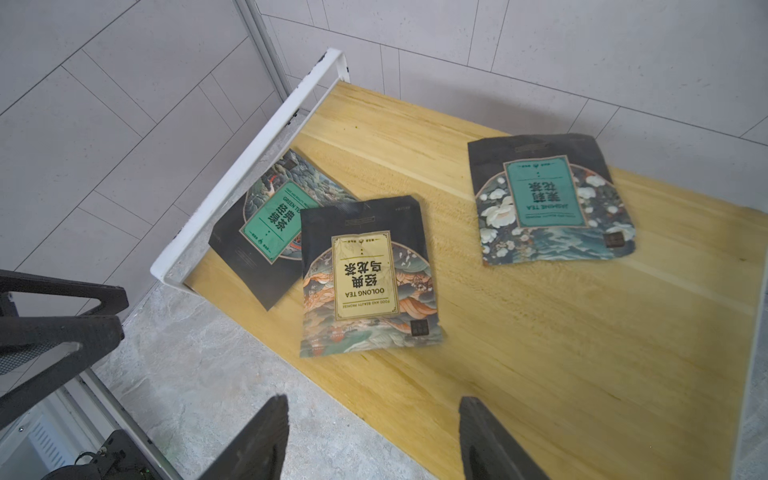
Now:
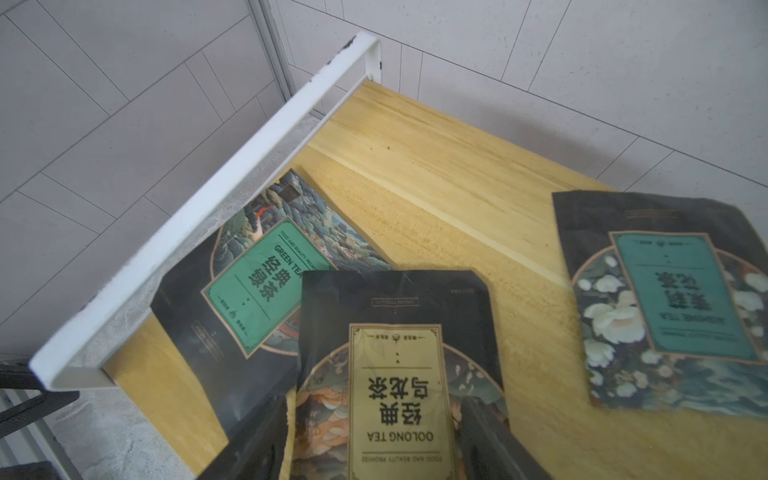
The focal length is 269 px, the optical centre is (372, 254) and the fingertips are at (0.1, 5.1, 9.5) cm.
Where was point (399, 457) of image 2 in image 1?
[364, 303]
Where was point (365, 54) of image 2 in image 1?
[334, 63]
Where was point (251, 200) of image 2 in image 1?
[264, 172]
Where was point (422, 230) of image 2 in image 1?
[379, 177]
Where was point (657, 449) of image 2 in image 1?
[521, 284]
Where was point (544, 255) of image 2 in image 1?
[459, 183]
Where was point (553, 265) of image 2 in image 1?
[465, 188]
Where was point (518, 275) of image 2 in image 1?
[442, 197]
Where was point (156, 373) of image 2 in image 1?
[216, 281]
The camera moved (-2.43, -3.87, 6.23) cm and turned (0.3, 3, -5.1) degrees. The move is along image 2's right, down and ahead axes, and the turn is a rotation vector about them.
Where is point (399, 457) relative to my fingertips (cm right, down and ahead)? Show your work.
Match in image 1: (364, 303)
Lens distortion: small
With the camera's turn undone = (364, 303) rotated by (-0.3, -3, 5.1) degrees = (345, 303)
Shift in y = 303 - 457 = -154 px
Pixels from centre = 303 - 254 = 49 px
Depth = (focal length * move down - pixels from centre * move ahead) / shift = (269 * (-3.87) - 49 * 6.23) / (-154) = (-1041.03 - 305.27) / (-154) = -1346.3 / (-154) = 8.7 cm
Right of the camera ≈ 0.9 cm
Down from the camera ≈ 6.1 cm
From the fingertips = (right, down, depth) - fingertips = (0.9, 6.1, 8.7) - (0.1, 5.1, 9.5) = (0.8, 1.0, -0.8) cm
Between the fingers? yes
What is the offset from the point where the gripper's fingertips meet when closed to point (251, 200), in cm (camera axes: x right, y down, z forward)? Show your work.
Match in image 1: (264, 172)
Lens distortion: small, but non-square pixels can throw off triangulation
Depth by eye ≈ 13.6 cm
Right of the camera ≈ -6.1 cm
Down from the camera ≈ -2.5 cm
From the fingertips = (right, down, depth) - fingertips = (-6.1, -2.5, 13.6) - (0.1, 5.1, 9.5) = (-6.2, -7.6, 4.1) cm
Between the fingers? no
